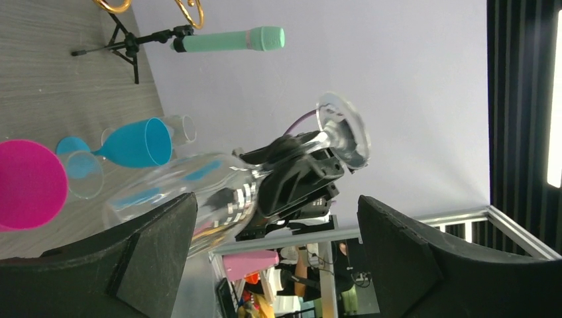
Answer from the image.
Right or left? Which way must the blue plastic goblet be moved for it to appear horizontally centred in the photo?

Right

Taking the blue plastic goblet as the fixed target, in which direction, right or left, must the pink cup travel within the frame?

Right

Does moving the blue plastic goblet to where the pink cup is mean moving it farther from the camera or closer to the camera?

Closer

